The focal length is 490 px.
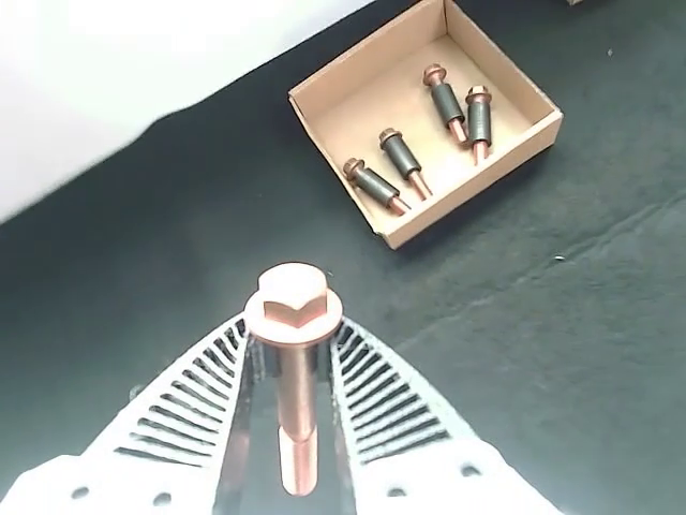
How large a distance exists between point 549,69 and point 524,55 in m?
0.028

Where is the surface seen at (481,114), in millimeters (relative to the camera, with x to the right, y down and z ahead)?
(134, -123, 437)

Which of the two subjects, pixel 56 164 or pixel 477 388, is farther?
pixel 56 164

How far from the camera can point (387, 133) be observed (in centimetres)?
44.8

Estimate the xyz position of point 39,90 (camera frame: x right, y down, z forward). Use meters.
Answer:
(-0.245, -0.134, 0.407)

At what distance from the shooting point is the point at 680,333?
337 mm

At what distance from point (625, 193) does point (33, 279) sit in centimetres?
52.9

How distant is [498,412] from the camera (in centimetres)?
34.1

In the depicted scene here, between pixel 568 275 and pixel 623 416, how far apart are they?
103mm

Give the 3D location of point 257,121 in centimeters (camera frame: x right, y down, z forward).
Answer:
(-7.6, -13.1, 49.1)

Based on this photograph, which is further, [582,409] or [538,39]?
[538,39]

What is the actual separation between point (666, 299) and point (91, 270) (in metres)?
0.478

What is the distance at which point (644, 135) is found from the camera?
39.6cm

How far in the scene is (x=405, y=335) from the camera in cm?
37.6

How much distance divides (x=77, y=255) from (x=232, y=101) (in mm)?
217

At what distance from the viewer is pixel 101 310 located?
0.440m

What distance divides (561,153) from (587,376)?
18.2 centimetres

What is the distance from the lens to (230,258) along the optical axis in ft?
1.421

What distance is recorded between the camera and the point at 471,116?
17.42 inches

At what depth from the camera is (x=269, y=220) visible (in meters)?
0.440

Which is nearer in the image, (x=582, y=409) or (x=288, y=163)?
(x=582, y=409)
